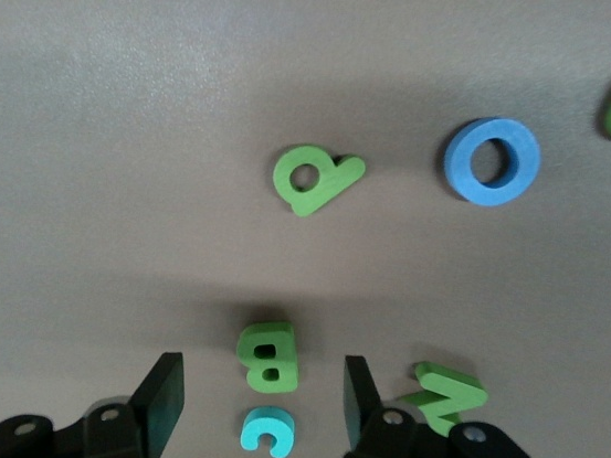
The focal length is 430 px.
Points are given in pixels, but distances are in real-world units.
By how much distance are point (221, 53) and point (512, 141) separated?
0.11m

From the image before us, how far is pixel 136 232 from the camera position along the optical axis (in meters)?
0.18

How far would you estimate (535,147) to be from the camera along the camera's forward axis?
159mm

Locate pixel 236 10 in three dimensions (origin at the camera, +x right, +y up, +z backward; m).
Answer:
(-0.025, 0.079, -0.152)

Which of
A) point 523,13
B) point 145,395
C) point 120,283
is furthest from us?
point 120,283

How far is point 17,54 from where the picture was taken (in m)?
0.15

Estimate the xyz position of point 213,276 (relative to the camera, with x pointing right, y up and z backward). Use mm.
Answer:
(-39, -20, -182)

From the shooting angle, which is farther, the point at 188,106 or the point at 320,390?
the point at 320,390

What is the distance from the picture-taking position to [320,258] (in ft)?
0.59

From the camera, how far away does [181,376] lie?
0.16 m

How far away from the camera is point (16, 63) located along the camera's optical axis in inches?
6.15

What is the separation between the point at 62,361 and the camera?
0.635ft

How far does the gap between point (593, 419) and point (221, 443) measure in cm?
17.6

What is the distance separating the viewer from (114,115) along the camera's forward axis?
16.2 centimetres

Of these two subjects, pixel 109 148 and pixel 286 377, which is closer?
pixel 109 148

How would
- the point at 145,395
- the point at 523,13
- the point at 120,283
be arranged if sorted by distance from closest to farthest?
1. the point at 145,395
2. the point at 523,13
3. the point at 120,283

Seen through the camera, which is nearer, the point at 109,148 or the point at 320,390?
the point at 109,148

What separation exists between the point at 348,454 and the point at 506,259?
12.0cm

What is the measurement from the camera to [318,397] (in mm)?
200

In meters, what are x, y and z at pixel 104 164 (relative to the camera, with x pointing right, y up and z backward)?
(-0.080, 0.026, -0.168)

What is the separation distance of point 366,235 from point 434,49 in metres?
0.07

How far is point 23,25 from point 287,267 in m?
0.14

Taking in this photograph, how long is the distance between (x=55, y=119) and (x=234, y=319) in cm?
10.9
